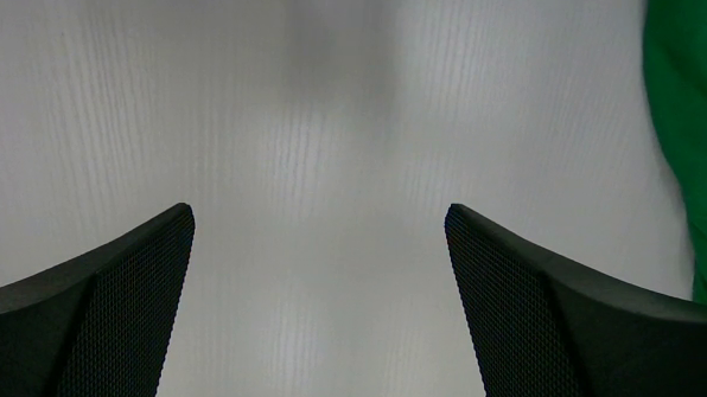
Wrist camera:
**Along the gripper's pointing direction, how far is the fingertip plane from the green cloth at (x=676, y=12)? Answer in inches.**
4.8

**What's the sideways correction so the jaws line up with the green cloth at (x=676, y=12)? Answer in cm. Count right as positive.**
17.9

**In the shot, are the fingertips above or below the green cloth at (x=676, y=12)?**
below

